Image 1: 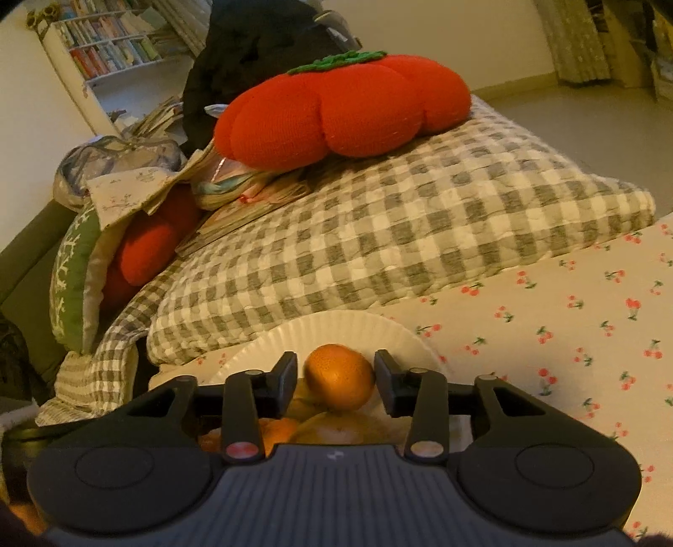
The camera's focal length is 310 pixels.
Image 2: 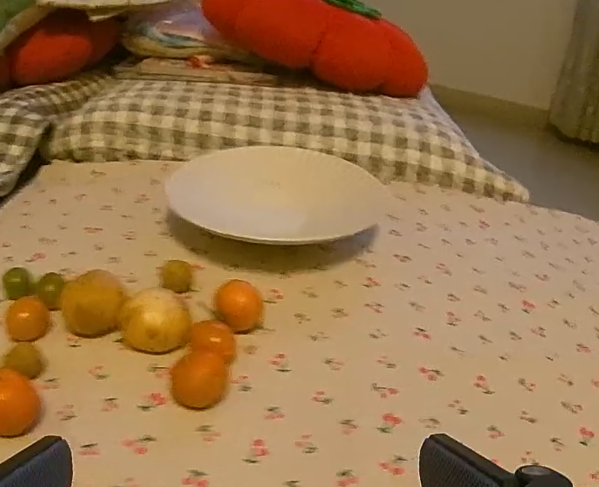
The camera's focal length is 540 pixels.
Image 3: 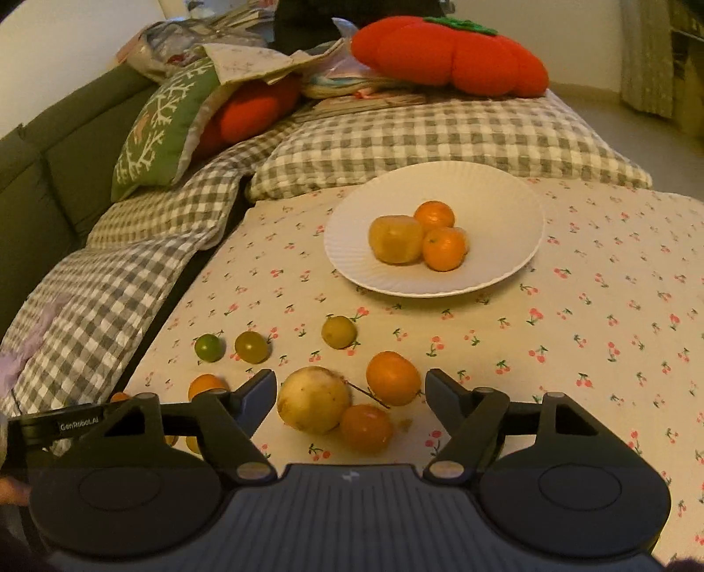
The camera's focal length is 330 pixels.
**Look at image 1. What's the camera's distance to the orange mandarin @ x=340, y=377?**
5.1 inches

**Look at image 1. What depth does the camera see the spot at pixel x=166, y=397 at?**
3.0 inches

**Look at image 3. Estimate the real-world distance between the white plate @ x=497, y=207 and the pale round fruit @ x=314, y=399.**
10.0 inches

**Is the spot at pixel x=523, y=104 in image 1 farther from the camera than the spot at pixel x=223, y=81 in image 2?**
yes

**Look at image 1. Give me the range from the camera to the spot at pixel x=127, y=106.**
48.3 inches

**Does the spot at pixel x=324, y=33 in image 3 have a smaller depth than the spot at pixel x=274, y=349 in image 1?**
no

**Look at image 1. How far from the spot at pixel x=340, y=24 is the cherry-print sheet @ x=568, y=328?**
39.8 inches

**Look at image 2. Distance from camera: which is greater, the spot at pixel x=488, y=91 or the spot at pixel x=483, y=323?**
the spot at pixel x=488, y=91

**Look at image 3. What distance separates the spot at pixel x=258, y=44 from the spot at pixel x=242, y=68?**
18.8 inches

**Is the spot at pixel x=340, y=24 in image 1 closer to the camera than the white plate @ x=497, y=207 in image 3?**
no

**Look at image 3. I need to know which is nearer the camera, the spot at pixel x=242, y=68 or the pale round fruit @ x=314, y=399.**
the pale round fruit @ x=314, y=399

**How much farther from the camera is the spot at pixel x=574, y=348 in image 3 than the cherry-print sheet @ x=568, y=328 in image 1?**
1.9 inches

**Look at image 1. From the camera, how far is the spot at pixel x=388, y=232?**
9.8 inches

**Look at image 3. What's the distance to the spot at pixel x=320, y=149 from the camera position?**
17.3 inches

